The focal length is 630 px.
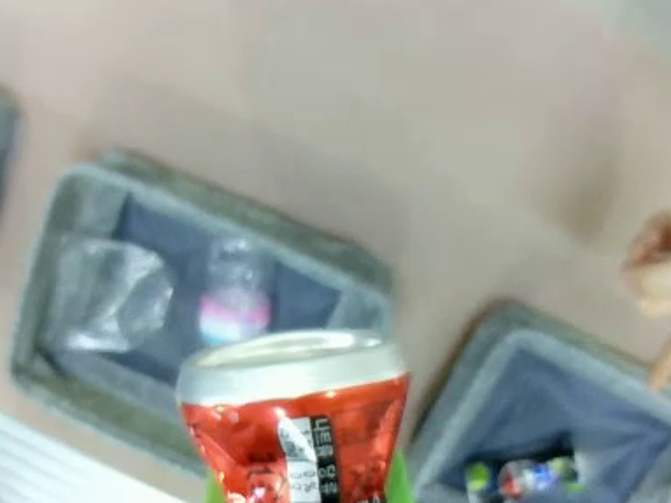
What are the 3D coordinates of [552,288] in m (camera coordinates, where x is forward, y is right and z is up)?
(0.551, 0.195, -0.029)

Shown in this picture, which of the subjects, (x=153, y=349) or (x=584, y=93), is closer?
(x=584, y=93)

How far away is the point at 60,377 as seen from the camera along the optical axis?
55.5 centimetres

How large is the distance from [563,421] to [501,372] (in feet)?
0.279

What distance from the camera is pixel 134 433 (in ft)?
1.736

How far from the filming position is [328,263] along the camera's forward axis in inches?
19.03

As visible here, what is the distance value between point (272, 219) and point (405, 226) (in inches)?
4.44

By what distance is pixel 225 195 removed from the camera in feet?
1.762

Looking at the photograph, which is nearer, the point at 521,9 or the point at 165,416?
the point at 521,9

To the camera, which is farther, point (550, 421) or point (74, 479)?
point (74, 479)

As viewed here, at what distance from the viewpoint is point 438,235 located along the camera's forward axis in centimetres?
54.5

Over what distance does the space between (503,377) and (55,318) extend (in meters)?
0.403

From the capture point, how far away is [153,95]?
0.525 meters

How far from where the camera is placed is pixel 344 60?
20.34 inches

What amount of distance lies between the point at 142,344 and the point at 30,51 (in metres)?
0.292

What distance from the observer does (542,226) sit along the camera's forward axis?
54.0cm

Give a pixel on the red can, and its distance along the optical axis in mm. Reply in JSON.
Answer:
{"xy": [298, 489], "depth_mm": 110}

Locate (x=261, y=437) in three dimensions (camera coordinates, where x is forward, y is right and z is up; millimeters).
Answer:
(108, -13, -32)
